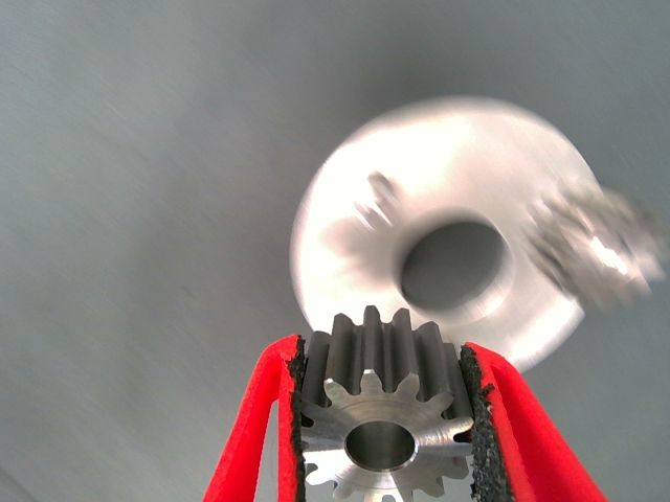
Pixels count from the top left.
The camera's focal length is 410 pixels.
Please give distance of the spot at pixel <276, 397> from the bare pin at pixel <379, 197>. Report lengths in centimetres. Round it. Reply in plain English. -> Just about 10 centimeters.
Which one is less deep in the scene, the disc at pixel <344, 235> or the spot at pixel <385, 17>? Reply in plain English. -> Closer: the spot at pixel <385, 17>
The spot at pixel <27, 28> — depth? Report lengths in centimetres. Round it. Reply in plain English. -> I'd estimate 13 centimeters.
